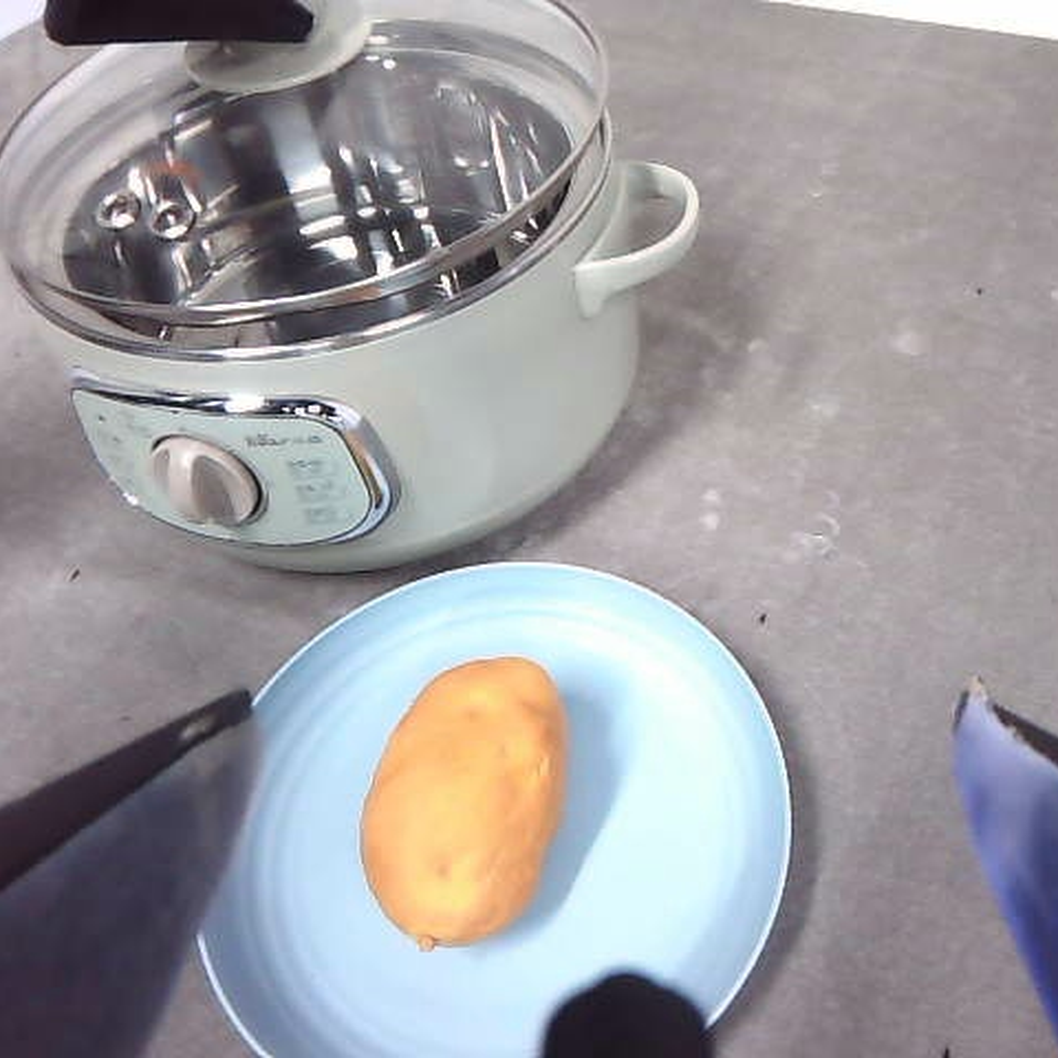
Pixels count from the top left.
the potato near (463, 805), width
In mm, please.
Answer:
60 millimetres
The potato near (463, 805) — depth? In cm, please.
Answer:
30.0 centimetres
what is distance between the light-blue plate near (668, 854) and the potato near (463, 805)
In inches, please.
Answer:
3.2 inches
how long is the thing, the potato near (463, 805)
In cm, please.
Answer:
9.3 centimetres
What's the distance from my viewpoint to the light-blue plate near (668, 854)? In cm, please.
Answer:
34.2 centimetres
